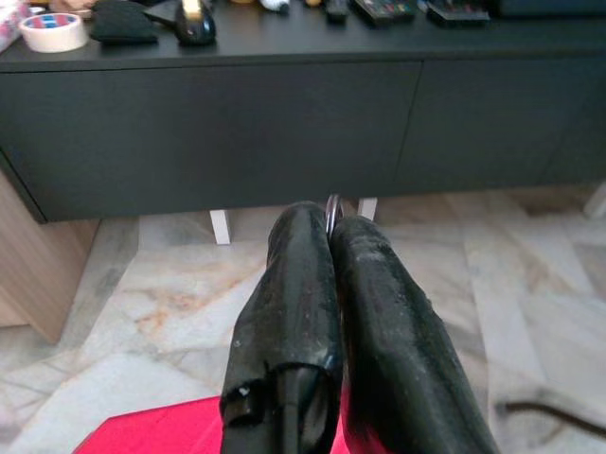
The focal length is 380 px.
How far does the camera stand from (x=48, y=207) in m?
0.765

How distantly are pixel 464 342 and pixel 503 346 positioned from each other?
87 mm

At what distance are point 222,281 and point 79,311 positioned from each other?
0.339m

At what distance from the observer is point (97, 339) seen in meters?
0.849

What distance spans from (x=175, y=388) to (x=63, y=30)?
0.676 meters

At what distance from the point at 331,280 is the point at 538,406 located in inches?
32.08

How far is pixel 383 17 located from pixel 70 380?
0.958 m

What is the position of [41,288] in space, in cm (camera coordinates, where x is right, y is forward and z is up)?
(-54.7, 79.2, -13.1)

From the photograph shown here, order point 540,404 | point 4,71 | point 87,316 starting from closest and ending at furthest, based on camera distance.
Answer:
point 4,71 → point 540,404 → point 87,316

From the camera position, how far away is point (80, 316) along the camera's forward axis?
886 mm

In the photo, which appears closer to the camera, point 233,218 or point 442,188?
point 442,188

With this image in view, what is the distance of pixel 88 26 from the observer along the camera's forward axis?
0.657 m

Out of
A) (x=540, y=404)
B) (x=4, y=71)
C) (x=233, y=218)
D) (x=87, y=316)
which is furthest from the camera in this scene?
(x=233, y=218)

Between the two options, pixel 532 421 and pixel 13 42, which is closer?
pixel 13 42

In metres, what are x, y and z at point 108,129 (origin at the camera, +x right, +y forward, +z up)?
(-0.341, 0.664, 0.170)

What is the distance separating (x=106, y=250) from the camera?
1.023 m

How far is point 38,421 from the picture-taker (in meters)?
0.732

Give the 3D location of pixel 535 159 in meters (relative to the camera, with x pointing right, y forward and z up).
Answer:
(0.534, 0.870, 0.153)

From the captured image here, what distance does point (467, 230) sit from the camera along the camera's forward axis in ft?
3.624

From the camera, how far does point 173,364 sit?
816mm

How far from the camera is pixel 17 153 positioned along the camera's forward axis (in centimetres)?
67.1

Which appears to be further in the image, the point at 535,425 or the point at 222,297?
the point at 222,297

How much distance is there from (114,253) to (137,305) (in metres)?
0.191
